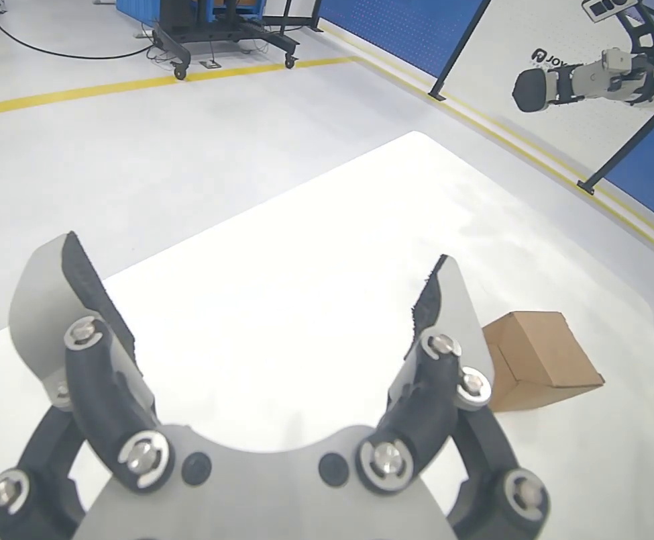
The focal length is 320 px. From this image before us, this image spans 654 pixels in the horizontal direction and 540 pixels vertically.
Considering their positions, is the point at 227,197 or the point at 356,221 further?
the point at 227,197

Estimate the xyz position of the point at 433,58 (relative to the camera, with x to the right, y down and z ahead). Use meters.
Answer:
(0.966, -1.890, 2.863)

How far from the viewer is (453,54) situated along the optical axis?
108.69 inches

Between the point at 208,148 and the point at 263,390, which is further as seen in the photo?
the point at 208,148

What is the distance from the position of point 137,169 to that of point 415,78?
2835 millimetres

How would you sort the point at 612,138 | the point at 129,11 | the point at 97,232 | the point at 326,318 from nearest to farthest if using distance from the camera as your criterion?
the point at 326,318 → the point at 97,232 → the point at 129,11 → the point at 612,138

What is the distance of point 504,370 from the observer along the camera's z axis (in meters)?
0.366

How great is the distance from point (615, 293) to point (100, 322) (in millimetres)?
834

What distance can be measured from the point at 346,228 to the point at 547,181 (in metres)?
2.767

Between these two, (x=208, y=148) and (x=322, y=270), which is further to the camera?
(x=208, y=148)

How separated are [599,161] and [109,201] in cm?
336.7

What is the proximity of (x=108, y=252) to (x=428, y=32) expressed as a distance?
10.434 ft

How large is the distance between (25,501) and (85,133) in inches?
65.02

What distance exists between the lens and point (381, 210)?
52.6cm

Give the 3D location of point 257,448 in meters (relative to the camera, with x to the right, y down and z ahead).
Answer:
(-0.055, 0.143, 0.260)

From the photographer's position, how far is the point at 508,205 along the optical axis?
0.704 meters

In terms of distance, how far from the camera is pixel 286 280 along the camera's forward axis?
37.0 cm

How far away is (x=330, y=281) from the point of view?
39.8 cm

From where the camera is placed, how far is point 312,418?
0.967 feet

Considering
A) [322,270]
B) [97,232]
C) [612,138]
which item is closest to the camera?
[322,270]

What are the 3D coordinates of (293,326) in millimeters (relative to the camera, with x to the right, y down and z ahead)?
(-35, 59, 341)

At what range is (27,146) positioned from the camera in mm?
1048

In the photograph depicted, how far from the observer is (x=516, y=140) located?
112.74 inches
